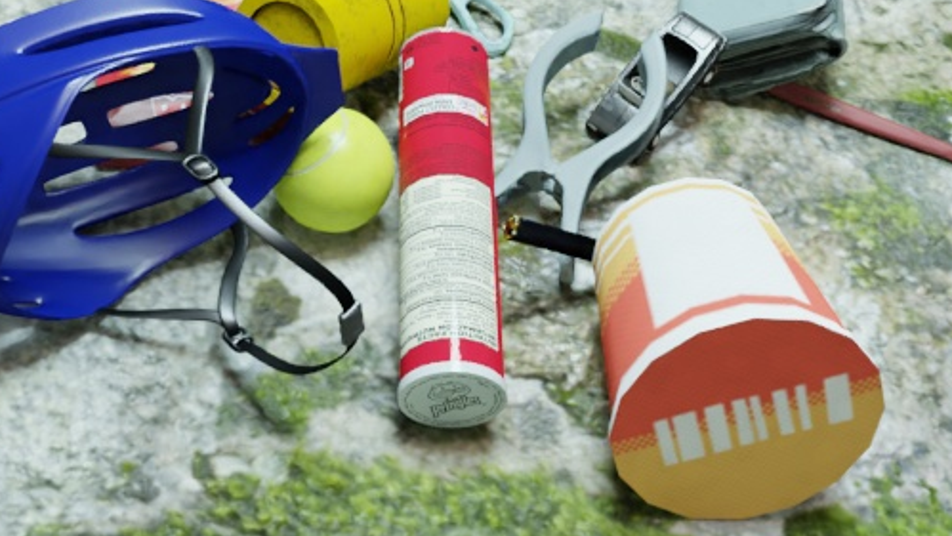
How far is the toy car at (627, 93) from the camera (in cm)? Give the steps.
Endpoints: (691, 15), (593, 140)
True size: about 9.2 cm
Size in pixels = sqrt((691 - 593)^2 + (140 - 15)^2) = 159 px
Focal length: about 1750 px
Distance = focal length * true size / size in pixels = 1750 * 9.2 / 159 = 101.3 cm
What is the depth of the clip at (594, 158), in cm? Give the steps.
Endpoints: (660, 38), (561, 285)
True size: about 14.5 cm
Size in pixels = sqrt((660 - 561)^2 + (285 - 38)^2) = 266 px
Distance = focal length * true size / size in pixels = 1750 * 14.5 / 266 = 95.4 cm
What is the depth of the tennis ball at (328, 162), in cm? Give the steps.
Endpoints: (375, 123), (307, 229)
True size: about 6.6 cm
Size in pixels = sqrt((375 - 307)^2 + (229 - 123)^2) = 126 px
Distance = focal length * true size / size in pixels = 1750 * 6.6 / 126 = 91.7 cm
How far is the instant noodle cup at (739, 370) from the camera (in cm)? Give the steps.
Endpoints: (732, 183), (732, 518)
True size: about 16.0 cm
Size in pixels = 518 - 183 = 335 px
Distance = focal length * true size / size in pixels = 1750 * 16.0 / 335 = 83.6 cm
